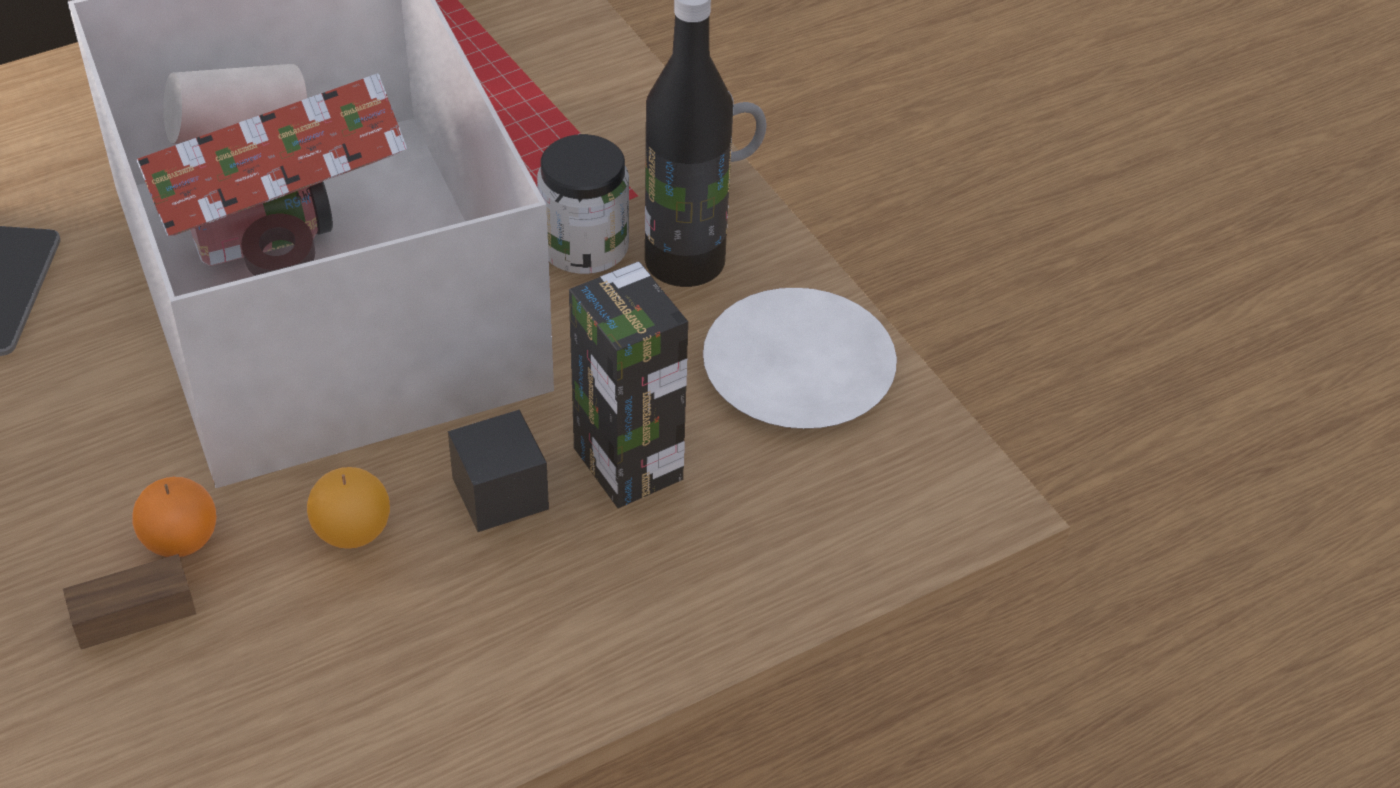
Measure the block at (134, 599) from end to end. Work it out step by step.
Physical size ~ 9.0 cm
Edge pixels: (71, 619), (187, 584)
Size in pixels = sqrt((187 - 71)**2 + (619 - 584)**2) = 121 px
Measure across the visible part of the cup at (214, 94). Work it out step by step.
Physical size ~ 12.3 cm
Edge pixels: (163, 112), (295, 66)
Size in pixels = sqrt((295 - 163)**2 + (112 - 66)**2) = 140 px
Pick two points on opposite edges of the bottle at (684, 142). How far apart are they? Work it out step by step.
Physical size ~ 7.4 cm
Edge pixels: (645, 142), (730, 144)
Size in pixels = sqrt((730 - 645)**2 + (144 - 142)**2) = 85 px
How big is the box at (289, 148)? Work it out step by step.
Physical size ~ 20.2 cm
Edge pixels: (152, 198), (392, 111)
Size in pixels = sqrt((392 - 152)**2 + (198 - 111)**2) = 255 px
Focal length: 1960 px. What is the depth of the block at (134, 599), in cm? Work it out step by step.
Distance from the camera = focal length * physical size / size in pixels = 1960 * 9.0 / 121 = 145.8 cm
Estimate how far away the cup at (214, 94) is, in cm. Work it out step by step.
Distance from the camera = focal length * physical size / size in pixels = 1960 * 12.3 / 140 = 172.2 cm
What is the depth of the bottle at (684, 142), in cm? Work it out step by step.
Distance from the camera = focal length * physical size / size in pixels = 1960 * 7.4 / 85 = 170.6 cm
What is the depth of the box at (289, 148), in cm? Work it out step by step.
Distance from the camera = focal length * physical size / size in pixels = 1960 * 20.2 / 255 = 155.3 cm
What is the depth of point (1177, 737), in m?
2.28
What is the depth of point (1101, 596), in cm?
241.5
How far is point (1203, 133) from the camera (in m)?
3.02
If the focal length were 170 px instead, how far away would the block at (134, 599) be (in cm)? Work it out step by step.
Distance from the camera = focal length * physical size / size in pixels = 170 * 9.0 / 121 = 12.6 cm
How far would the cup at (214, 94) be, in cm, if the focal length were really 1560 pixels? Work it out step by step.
Distance from the camera = focal length * physical size / size in pixels = 1560 * 12.3 / 140 = 137.1 cm
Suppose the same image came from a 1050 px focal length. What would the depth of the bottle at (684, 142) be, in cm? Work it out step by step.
Distance from the camera = focal length * physical size / size in pixels = 1050 * 7.4 / 85 = 91.4 cm
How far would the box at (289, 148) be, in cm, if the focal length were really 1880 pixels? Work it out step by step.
Distance from the camera = focal length * physical size / size in pixels = 1880 * 20.2 / 255 = 148.9 cm
